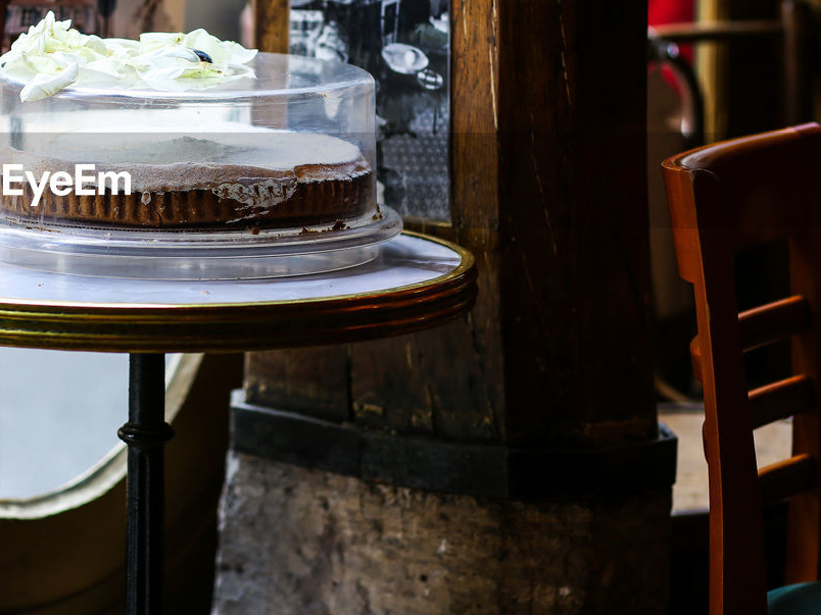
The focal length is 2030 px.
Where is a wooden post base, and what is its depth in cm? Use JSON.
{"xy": [429, 546], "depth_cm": 171.9}
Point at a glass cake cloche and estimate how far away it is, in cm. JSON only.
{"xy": [176, 159], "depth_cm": 145.7}
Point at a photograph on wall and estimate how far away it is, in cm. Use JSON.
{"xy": [382, 29], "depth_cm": 174.9}
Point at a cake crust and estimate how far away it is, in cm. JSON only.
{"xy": [199, 196], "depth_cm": 144.4}
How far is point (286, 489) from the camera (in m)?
1.809
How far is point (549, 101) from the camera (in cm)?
166.4
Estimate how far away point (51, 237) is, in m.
1.462
